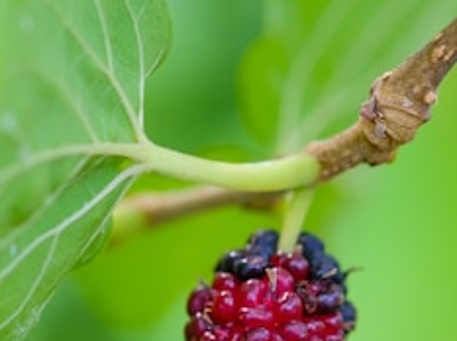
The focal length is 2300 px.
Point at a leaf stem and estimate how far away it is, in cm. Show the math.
Position in the image: (222, 169)
Endpoints: (99, 149), (316, 177)
Span in pixels = sqrt((316 - 99)**2 + (177 - 149)**2) = 219 px
Physical span ~ 1.5 cm
Distance from the camera = focal length * physical span / span in pixels = 2300 * 1.5 / 219 = 15.8 cm
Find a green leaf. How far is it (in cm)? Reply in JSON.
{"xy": [346, 32], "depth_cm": 20.3}
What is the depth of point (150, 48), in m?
0.152
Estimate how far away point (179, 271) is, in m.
0.219
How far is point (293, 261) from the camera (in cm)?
15.8
